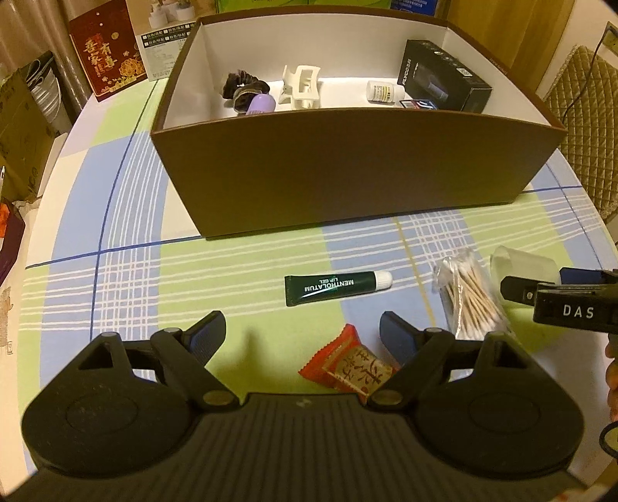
What depth does the camera see the black carton @ column 444, row 83 at (m)? No need to be exact. Tell me briefly. Answer: Depth: 0.27 metres.
Determine whether the surface at column 478, row 374 is located at a distance greater than 0.03 metres from the camera. (Y/N) Answer: Y
0.12 metres — is the brown box @ column 348, row 166 closer than that to the camera? (Y/N) Answer: N
Is the small white bottle @ column 382, row 93 farther from the camera than the red candy packet @ column 350, row 365, or is it the other way around? Answer in a sentence. Answer: The small white bottle sits farther back.
The dark scrunchie @ column 241, row 89 or the surface at column 91, row 251: which one is nearer the camera? Tell me briefly. Answer: The surface at column 91, row 251, I think.
Give the 3D distance separating the dark scrunchie @ column 241, row 89 and the brown box @ column 348, row 166. (in m) No need to be exact. Tell me briefly. Answer: About 0.19 metres, straight-line.
Taking depth into account, what's the distance between the black carton @ column 444, row 83 and the surface at column 478, row 374 (m)? No need to be exact. Answer in a sentence. Answer: The distance is about 0.33 metres.
What's the 3D distance the surface at column 280, row 250 to the red candy packet @ column 350, row 365 (m)? No need to be exact. Answer in a sentence. Answer: I'd say 0.11 metres.
